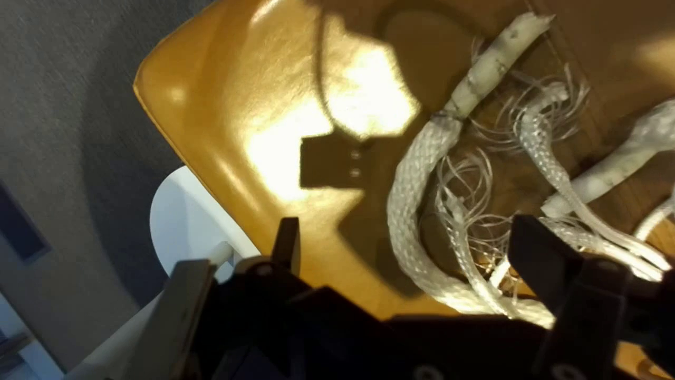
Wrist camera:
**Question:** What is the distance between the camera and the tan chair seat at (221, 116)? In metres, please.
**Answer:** 0.250 metres

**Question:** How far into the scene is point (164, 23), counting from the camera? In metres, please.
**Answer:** 1.084 metres

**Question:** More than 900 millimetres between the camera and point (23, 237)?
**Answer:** yep

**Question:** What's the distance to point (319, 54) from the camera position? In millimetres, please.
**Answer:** 229 millimetres

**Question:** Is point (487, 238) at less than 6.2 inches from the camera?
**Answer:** nope

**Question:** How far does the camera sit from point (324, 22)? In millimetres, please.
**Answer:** 223 millimetres

